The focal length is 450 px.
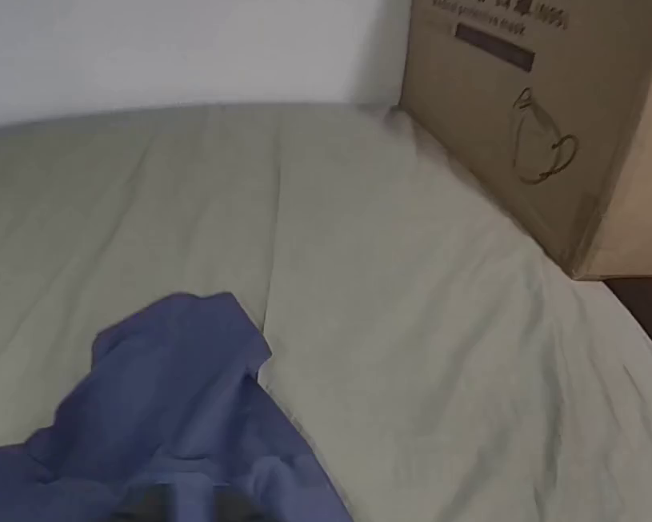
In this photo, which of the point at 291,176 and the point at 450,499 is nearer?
the point at 450,499

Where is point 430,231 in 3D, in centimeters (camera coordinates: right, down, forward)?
(13.0, -3.6, 56.1)

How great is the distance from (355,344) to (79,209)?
37.0 centimetres

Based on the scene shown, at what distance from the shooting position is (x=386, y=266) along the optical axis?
48.8 centimetres

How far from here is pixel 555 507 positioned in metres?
0.293

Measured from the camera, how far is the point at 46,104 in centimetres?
77.0

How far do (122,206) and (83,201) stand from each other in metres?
0.059

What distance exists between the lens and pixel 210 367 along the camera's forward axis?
316mm

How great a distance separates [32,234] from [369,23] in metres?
0.779

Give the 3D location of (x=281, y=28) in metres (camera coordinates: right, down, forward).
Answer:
(-0.064, -0.464, 0.846)

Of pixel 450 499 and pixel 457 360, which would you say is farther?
pixel 457 360

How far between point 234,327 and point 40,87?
743 mm

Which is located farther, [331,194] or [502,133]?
[502,133]

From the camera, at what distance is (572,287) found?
1.727 ft

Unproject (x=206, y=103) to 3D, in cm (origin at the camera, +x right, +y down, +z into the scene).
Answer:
(-22.4, -31.9, 86.3)

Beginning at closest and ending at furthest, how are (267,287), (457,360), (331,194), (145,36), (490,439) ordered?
1. (490,439)
2. (457,360)
3. (267,287)
4. (331,194)
5. (145,36)

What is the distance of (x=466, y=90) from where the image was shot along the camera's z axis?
753 mm

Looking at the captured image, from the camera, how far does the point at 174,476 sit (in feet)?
0.763

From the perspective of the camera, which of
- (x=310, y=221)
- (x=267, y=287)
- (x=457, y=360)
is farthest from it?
(x=310, y=221)

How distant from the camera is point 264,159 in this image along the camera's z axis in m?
0.663

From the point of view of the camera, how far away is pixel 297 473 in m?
0.269

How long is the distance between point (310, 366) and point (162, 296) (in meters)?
0.150

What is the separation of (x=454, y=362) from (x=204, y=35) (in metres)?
0.749
